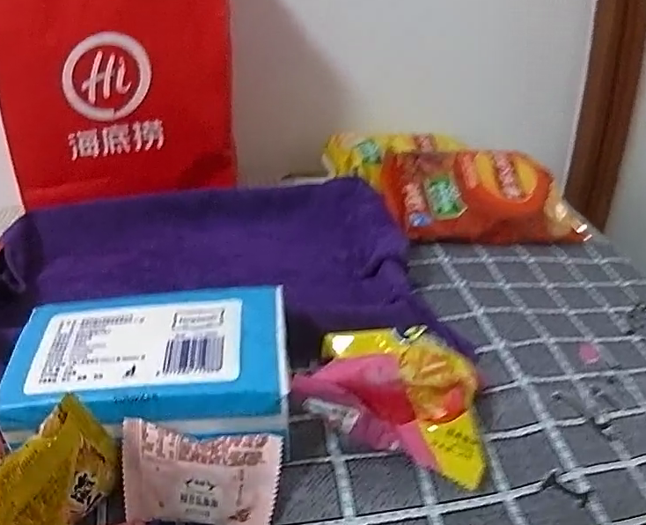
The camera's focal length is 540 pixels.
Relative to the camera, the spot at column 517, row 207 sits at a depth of 484 millimetres.
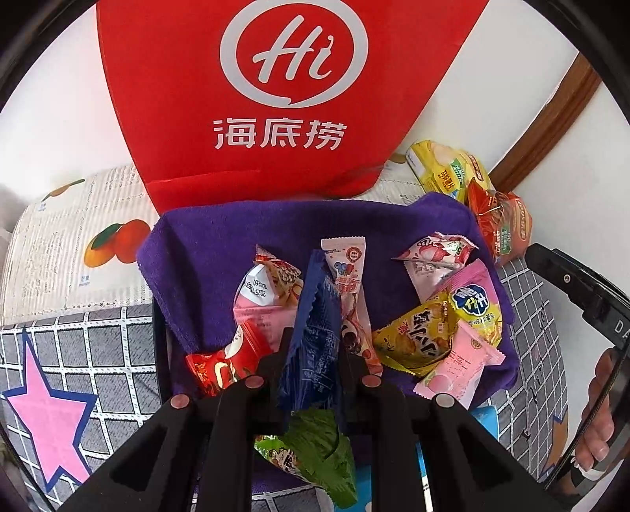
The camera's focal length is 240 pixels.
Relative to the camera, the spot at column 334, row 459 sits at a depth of 93 millimetres.
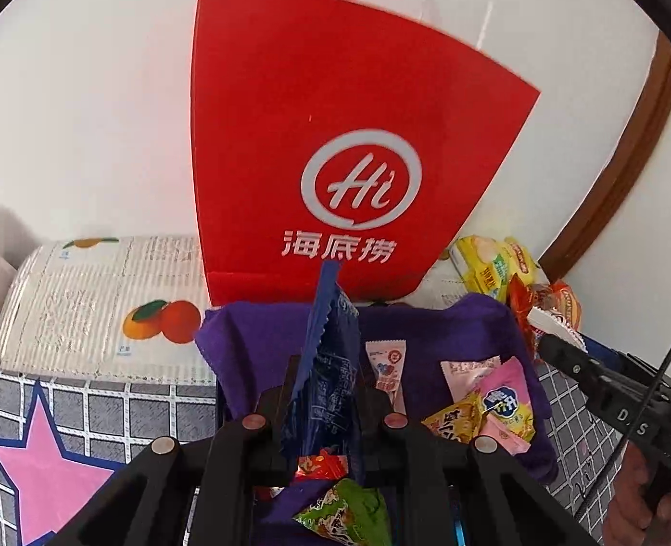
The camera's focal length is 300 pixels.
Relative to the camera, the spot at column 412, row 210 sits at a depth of 221 millimetres.
